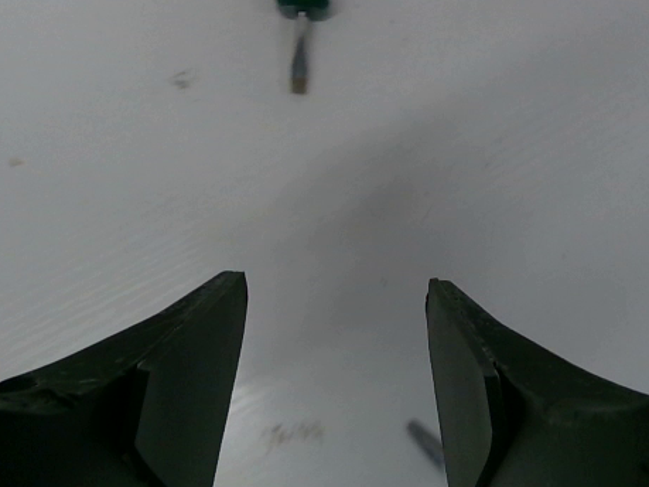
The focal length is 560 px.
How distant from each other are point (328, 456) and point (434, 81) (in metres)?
0.179

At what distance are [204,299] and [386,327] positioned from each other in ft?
0.466

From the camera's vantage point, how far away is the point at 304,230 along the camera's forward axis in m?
0.253

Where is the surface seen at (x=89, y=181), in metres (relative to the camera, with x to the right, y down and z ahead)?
(-0.104, -0.027, 0.251)

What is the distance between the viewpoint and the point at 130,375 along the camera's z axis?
0.083 meters

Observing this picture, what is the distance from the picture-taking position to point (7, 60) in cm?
25.3

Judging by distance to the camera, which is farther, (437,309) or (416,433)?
(416,433)

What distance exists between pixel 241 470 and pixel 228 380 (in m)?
0.126

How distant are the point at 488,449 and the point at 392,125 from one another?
20.0 cm

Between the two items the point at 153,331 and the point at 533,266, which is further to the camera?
the point at 533,266

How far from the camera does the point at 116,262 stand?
0.249 metres

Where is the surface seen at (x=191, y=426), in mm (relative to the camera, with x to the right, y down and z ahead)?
(-25, 35, 108)

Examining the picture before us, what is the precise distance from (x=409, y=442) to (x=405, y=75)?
6.65 inches

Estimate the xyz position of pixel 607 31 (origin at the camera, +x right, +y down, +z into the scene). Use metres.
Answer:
(0.143, -0.107, 0.268)

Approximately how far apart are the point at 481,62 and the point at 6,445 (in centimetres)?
25.9

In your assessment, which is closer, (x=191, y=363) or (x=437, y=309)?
(x=191, y=363)

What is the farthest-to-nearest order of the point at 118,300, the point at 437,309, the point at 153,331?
1. the point at 118,300
2. the point at 437,309
3. the point at 153,331

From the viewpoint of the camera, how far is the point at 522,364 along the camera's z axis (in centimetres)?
8.5

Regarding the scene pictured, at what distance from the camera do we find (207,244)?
0.251m

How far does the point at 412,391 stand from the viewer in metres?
0.250

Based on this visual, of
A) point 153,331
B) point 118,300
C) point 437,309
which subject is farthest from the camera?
point 118,300

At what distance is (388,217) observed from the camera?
0.838 ft

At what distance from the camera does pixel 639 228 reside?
26.1 centimetres
